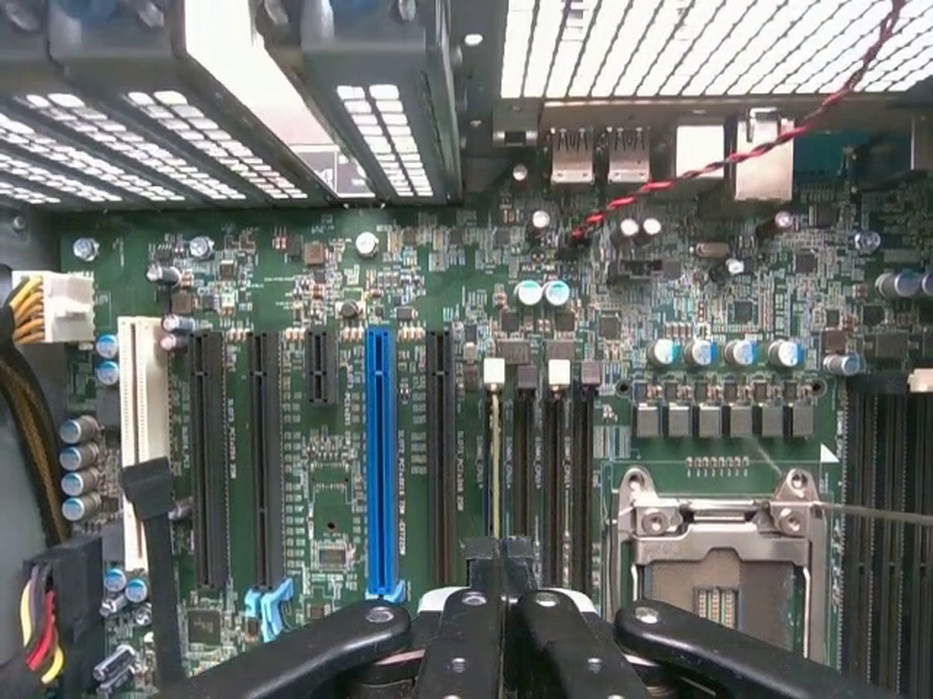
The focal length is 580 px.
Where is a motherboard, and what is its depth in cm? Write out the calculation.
Position in the image: (397, 385)
Opposite edges: (69, 447), (848, 414)
Size in the image = sqrt((848 - 69)^2 + (447 - 414)^2) = 780 px
True size: about 27.2 cm
Depth = focal length * true size / size in the image = 580 * 27.2 / 780 = 20.2 cm
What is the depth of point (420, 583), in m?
0.203
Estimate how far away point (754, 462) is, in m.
0.198
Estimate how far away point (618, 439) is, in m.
0.199
